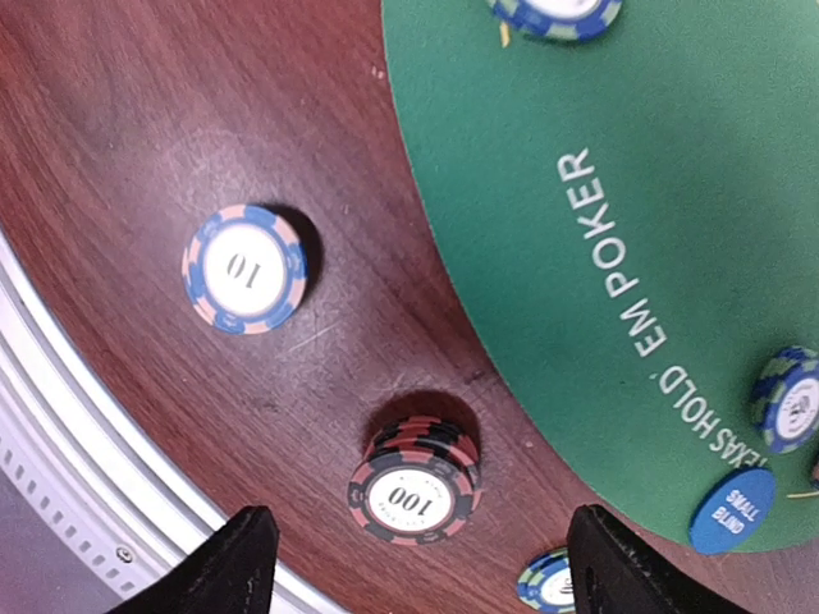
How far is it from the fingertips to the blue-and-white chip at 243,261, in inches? 3.6 in
